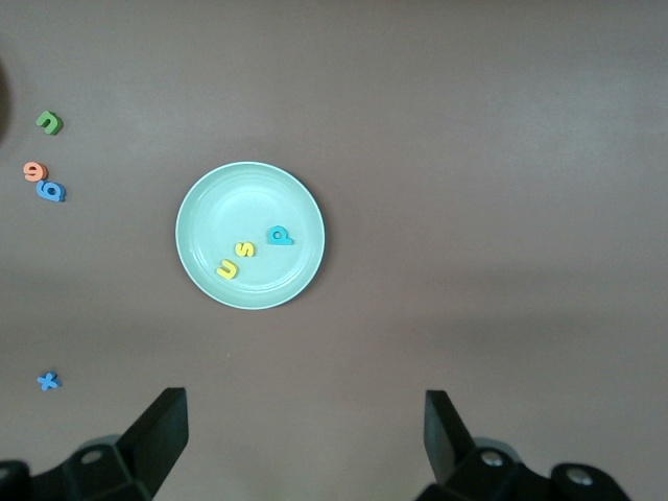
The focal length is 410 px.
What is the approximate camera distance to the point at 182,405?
0.143 meters

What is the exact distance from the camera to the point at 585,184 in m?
0.552

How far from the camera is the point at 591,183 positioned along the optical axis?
1.810 ft

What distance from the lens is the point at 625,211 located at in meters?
0.559

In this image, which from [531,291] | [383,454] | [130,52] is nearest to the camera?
[130,52]

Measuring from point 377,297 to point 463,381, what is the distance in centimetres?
18.5

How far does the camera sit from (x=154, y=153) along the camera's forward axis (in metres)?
0.545

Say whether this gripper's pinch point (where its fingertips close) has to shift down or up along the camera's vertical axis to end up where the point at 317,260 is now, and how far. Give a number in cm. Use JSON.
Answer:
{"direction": "up", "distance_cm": 4.9}

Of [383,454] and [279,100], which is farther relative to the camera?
[383,454]

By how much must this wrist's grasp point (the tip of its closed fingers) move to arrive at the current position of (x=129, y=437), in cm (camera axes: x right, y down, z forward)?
(-4.8, -0.7, -4.9)

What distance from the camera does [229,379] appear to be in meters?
0.602

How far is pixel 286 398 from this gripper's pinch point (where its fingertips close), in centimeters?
47.5

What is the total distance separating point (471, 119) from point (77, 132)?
1.735ft

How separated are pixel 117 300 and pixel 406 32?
1.779ft

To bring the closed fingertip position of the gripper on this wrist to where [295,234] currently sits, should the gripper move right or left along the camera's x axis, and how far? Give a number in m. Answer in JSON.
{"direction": "left", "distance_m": 0.045}

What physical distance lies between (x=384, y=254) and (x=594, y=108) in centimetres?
34.1

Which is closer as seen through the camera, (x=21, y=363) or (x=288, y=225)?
(x=288, y=225)

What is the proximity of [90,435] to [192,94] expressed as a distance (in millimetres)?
536

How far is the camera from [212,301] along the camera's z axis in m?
0.581

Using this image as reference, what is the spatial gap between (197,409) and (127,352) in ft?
0.443

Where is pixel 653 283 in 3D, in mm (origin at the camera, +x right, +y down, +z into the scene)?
(457, 45, 576)

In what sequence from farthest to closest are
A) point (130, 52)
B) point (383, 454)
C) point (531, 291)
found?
1. point (383, 454)
2. point (531, 291)
3. point (130, 52)

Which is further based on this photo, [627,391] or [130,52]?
[627,391]

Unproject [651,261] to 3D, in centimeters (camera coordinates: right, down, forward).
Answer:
(45.0, 1.3, 57.1)

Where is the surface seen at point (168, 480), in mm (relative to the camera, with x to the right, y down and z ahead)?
(-266, 362, 633)

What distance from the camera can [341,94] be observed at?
0.532 metres

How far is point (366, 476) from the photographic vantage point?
0.630 metres
